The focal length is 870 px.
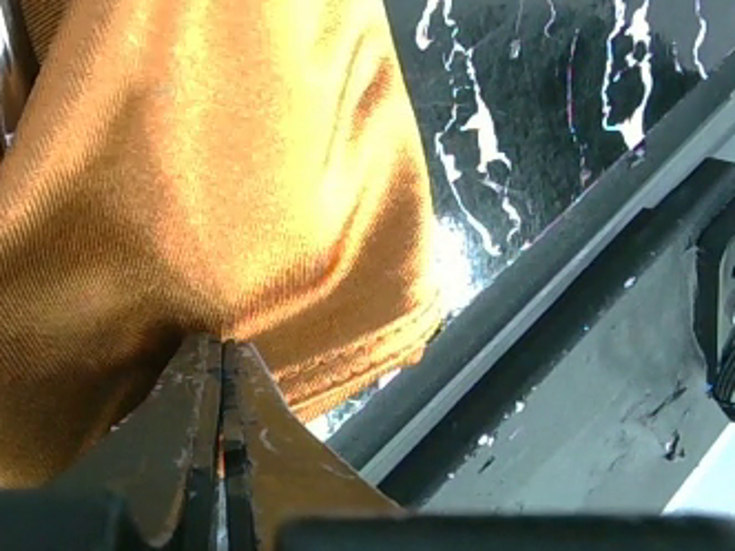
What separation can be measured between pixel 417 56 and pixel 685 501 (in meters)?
0.263

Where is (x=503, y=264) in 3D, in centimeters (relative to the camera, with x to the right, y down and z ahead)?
(3.3, -0.3, 22.2)

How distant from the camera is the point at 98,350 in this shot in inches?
4.82

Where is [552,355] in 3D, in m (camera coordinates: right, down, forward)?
(0.052, 0.023, 0.259)

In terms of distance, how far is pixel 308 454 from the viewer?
0.312 ft

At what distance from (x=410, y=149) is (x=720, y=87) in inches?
7.71

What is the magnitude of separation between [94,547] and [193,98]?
9.3cm

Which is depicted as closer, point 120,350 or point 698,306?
point 120,350

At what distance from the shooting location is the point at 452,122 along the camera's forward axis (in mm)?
191

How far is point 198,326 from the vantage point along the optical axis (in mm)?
132

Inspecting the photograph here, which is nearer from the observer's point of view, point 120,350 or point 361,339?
point 120,350

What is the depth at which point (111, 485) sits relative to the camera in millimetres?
81

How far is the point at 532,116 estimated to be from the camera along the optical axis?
0.695 feet

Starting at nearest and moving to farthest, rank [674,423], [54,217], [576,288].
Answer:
[54,217], [576,288], [674,423]

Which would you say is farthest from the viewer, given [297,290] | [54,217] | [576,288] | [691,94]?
[691,94]

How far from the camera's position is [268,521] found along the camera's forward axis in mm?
74

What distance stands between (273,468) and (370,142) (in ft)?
0.225

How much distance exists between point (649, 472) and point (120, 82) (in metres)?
0.264

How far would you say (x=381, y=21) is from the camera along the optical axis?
0.466ft

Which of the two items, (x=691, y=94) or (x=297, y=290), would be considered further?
(x=691, y=94)

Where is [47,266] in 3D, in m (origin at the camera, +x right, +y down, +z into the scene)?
(-0.043, -0.001, 0.113)

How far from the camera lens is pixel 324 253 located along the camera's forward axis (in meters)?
0.141
